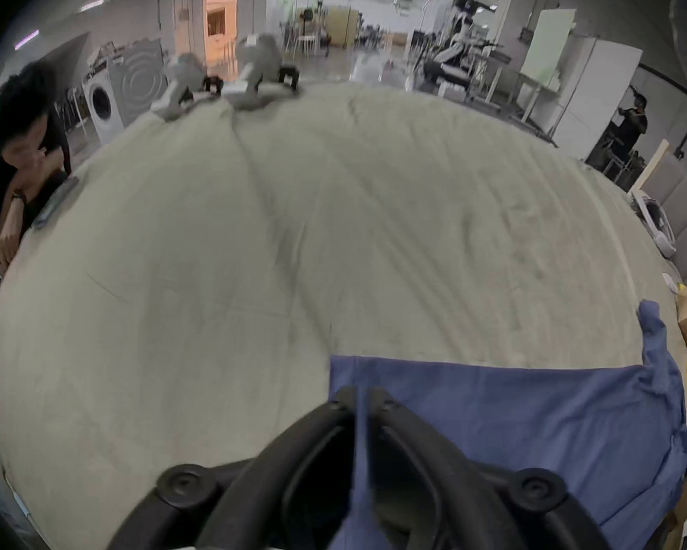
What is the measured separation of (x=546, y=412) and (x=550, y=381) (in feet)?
0.091

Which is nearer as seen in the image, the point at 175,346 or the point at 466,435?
the point at 466,435

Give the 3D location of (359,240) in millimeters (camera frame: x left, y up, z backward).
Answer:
(-14, 31, -216)

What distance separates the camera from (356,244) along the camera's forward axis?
0.698 feet

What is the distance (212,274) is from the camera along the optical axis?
0.186 m

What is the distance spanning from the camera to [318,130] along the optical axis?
13.74 inches

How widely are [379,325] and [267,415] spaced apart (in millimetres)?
97

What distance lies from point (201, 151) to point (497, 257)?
1.392 ft

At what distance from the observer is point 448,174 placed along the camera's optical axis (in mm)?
300

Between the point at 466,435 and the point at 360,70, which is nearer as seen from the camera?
the point at 466,435

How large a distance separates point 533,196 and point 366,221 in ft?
1.003

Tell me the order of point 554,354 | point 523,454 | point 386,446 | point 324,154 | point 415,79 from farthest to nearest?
1. point 415,79
2. point 324,154
3. point 554,354
4. point 523,454
5. point 386,446

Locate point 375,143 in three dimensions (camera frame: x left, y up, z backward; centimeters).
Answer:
(-4.5, 19.6, -33.2)

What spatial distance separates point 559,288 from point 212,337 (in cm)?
34.1

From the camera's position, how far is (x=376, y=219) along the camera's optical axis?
233mm

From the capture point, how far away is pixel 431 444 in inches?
2.33

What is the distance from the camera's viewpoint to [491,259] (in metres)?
0.216

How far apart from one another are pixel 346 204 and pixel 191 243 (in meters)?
0.157

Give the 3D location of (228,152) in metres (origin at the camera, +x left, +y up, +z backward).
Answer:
(0.167, 0.174, -0.301)

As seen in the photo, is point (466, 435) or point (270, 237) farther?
point (270, 237)

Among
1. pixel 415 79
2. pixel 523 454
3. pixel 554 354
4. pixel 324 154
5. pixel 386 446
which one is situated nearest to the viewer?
pixel 386 446

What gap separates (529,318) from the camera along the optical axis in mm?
181

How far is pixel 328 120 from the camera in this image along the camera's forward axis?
0.379 meters
